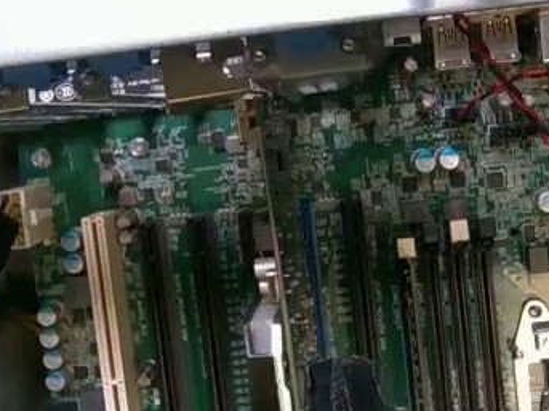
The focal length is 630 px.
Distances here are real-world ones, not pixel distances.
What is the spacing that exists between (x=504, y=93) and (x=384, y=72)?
4.6cm

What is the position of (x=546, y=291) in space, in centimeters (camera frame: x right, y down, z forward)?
(10.8, 3.4, 25.1)

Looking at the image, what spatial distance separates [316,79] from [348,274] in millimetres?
119

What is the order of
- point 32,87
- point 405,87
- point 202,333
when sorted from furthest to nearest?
point 202,333 → point 405,87 → point 32,87

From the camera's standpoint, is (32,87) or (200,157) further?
(200,157)

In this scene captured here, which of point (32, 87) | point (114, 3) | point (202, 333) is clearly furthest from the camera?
point (202, 333)

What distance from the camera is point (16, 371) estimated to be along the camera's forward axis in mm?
266

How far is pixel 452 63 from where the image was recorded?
0.23m

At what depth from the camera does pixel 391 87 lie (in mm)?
246

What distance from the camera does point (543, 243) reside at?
24.8 centimetres

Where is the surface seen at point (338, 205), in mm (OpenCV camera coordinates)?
(26, 0, 254)

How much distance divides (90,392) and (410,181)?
0.16 metres

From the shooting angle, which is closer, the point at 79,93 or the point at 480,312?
the point at 79,93

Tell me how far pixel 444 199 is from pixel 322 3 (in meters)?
0.16

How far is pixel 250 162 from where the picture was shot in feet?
0.84

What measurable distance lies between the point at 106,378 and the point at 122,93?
0.479 feet

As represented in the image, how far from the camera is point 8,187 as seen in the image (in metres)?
0.27

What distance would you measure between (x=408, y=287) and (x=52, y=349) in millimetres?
150

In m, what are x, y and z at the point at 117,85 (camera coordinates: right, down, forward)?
(-0.038, -0.029, 0.151)

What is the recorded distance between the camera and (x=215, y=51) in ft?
0.45

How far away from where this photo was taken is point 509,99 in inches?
9.14

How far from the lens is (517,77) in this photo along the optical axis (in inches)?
9.34
